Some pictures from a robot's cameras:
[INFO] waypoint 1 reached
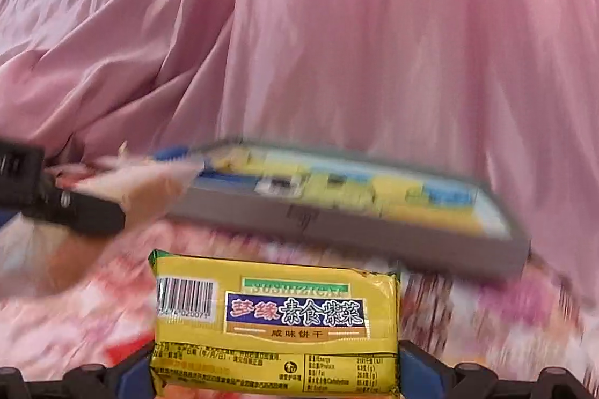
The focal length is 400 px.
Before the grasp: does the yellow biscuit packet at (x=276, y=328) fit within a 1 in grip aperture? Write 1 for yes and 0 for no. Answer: 0
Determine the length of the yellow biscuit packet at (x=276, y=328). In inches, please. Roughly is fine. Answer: 3 in
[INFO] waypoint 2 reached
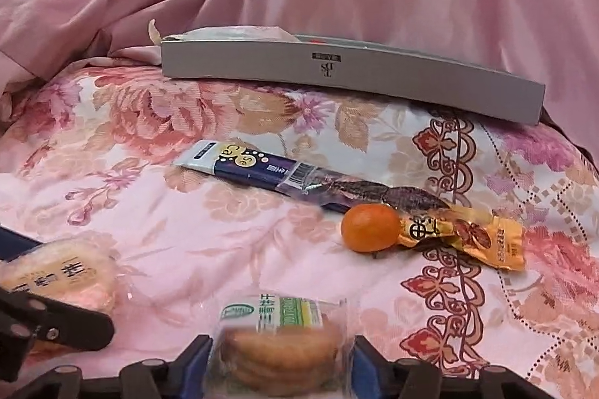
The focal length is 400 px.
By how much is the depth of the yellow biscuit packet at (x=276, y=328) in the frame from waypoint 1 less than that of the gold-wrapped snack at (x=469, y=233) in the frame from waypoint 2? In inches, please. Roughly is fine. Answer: 5 in
